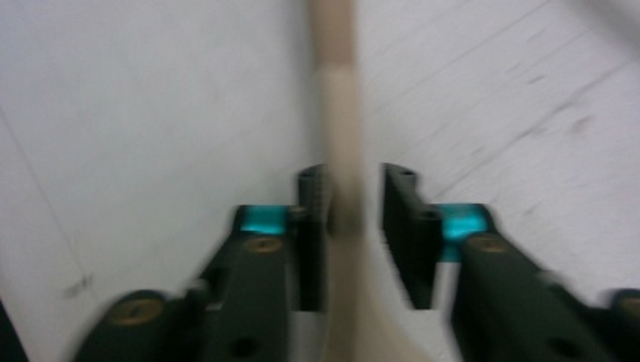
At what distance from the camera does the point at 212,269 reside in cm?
6.3

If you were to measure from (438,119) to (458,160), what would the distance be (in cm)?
1.8

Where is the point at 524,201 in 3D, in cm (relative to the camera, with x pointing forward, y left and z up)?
(12.2, -7.7, -0.8)

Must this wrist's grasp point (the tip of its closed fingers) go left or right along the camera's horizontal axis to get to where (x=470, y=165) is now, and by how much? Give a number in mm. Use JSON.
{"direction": "right", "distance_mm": 48}

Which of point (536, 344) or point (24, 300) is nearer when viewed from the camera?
point (536, 344)

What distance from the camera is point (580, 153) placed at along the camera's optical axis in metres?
0.127

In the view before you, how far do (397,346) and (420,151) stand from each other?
68 mm

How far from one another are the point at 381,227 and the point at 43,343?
0.383 feet

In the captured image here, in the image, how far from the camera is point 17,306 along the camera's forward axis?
0.110 metres

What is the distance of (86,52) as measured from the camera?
0.426ft

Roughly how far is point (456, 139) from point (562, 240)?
5.3cm

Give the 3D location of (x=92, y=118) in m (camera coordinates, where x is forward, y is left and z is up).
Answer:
(0.124, 0.086, 0.024)

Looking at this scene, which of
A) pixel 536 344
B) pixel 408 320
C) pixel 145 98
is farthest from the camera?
pixel 145 98

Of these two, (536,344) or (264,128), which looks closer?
(536,344)

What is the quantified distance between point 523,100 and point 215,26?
0.129 m

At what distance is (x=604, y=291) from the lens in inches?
4.57

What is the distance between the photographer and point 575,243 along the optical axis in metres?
0.119

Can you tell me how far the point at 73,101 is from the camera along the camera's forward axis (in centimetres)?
12.5

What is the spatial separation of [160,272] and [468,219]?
0.099m

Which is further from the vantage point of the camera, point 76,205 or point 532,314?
point 76,205

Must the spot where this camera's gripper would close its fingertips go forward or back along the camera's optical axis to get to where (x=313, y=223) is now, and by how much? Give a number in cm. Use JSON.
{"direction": "back", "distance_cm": 4.1}

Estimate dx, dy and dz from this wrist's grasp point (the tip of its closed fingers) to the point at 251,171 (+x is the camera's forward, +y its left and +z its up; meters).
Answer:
(0.009, 0.034, 0.010)

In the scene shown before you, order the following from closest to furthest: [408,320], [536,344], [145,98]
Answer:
[536,344], [408,320], [145,98]

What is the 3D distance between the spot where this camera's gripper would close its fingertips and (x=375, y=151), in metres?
0.023

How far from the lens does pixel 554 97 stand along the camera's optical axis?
0.132 meters

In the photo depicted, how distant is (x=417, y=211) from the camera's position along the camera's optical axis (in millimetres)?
73

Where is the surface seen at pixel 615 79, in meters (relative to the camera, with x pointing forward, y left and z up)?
(0.134, -0.122, 0.042)
